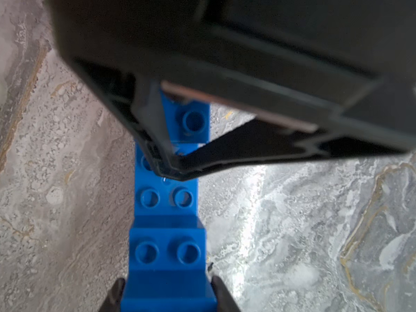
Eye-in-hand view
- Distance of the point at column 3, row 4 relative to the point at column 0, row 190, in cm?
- 10.7 cm
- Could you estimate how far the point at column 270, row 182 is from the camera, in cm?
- 17.2 cm
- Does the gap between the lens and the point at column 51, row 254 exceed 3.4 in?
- yes
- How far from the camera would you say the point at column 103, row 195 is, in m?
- 0.141 m
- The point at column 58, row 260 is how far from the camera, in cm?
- 13.3 cm
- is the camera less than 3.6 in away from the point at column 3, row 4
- no
